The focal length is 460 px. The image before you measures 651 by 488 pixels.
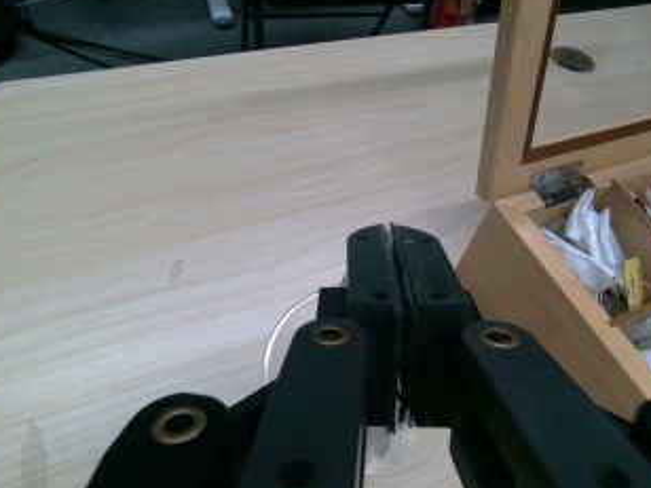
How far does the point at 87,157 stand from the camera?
0.337 m

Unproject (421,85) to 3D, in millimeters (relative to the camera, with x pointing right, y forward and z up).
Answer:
(91, 425, 149)

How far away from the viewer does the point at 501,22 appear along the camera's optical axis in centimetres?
19.8

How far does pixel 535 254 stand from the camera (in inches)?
8.59

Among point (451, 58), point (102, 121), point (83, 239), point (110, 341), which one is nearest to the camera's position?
point (110, 341)

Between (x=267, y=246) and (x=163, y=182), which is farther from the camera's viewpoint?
(x=163, y=182)

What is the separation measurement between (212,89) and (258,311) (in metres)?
0.218

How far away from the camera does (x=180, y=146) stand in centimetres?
35.1

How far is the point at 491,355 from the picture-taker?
0.224 ft

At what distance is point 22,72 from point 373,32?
1.081 metres

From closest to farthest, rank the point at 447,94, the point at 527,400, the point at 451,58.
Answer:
the point at 527,400, the point at 447,94, the point at 451,58

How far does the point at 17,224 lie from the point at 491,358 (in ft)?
1.044

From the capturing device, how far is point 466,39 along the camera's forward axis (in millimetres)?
485

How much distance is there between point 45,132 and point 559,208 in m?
0.357

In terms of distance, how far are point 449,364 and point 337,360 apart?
0.025 metres

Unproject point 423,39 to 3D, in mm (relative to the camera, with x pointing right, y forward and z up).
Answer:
(104, 478, 217)

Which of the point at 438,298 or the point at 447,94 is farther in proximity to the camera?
the point at 447,94

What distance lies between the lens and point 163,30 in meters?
1.597

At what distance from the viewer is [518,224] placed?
0.228m

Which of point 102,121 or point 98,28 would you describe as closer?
point 102,121

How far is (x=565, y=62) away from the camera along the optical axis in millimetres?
225

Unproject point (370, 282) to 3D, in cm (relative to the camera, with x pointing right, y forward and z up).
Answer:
(0.9, 8.9, -0.7)
